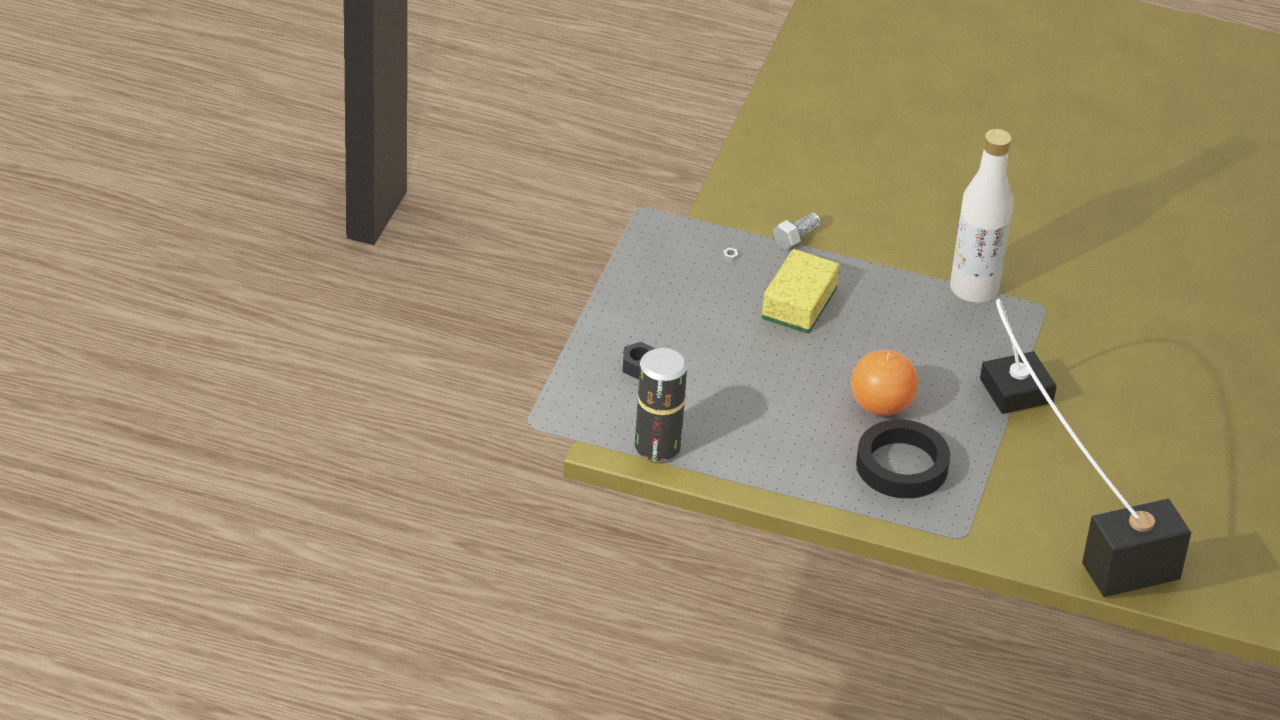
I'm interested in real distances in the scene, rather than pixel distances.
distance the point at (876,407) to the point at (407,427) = 1.38 m
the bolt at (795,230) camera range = 4.03 m
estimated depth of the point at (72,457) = 4.95 m
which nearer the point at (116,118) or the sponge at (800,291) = the sponge at (800,291)
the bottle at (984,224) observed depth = 3.91 m
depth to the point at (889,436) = 3.79 m
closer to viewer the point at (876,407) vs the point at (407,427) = the point at (876,407)
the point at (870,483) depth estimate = 3.74 m
